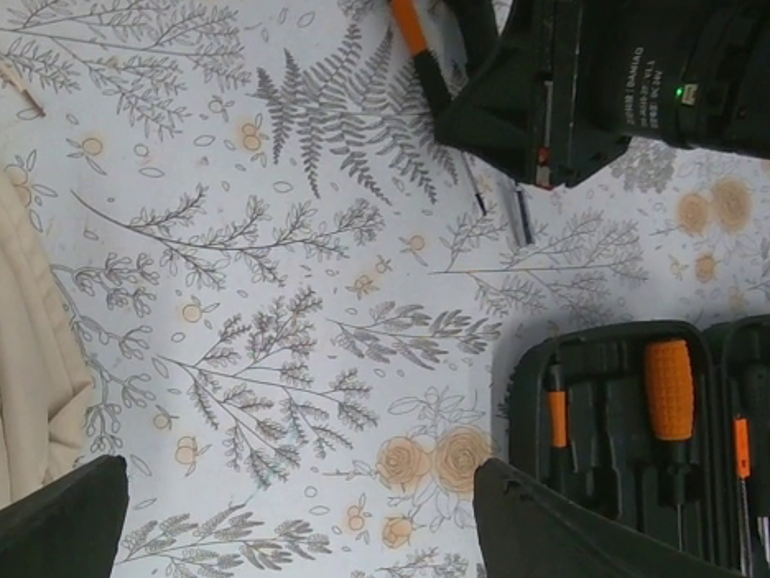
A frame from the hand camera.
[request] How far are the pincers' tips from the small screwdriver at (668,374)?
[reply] 12.9 inches.
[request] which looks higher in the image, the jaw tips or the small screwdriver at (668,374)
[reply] The small screwdriver at (668,374).
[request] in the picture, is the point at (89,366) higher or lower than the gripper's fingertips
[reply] Higher.
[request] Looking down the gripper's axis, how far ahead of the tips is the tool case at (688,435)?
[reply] 5.8 inches.
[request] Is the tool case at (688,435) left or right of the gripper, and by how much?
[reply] 9.4 inches right.
